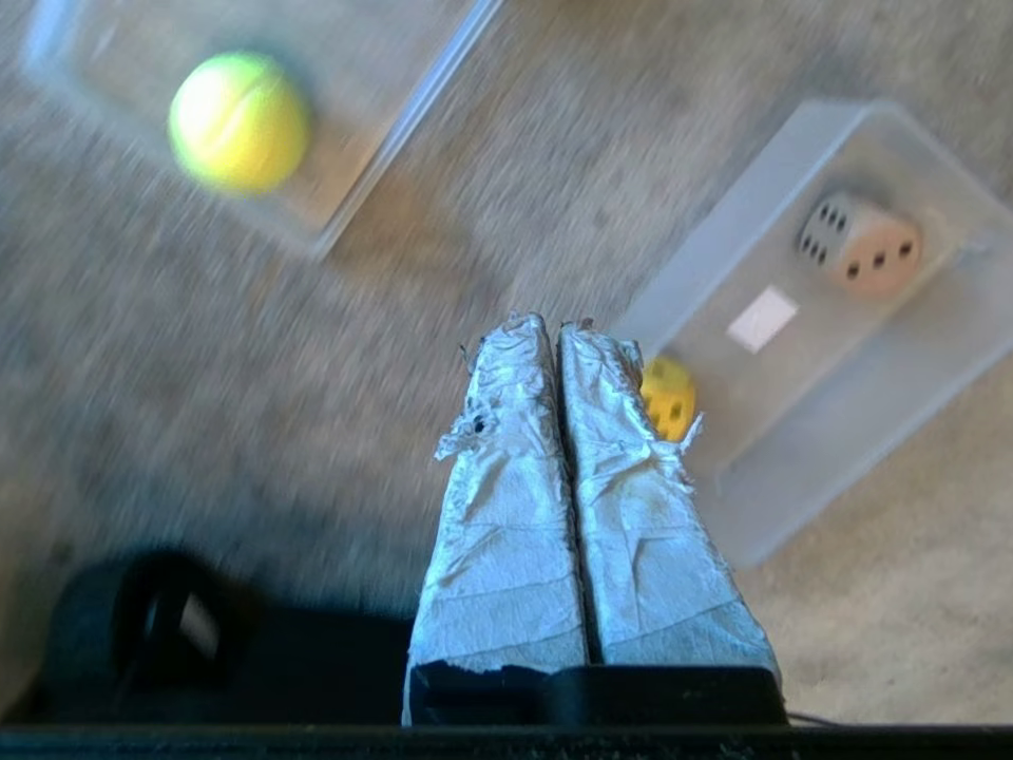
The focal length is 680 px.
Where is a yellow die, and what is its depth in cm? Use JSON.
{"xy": [666, 381], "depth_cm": 44.3}
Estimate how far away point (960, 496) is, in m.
0.55
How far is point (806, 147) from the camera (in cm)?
37.0
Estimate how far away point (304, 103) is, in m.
0.35
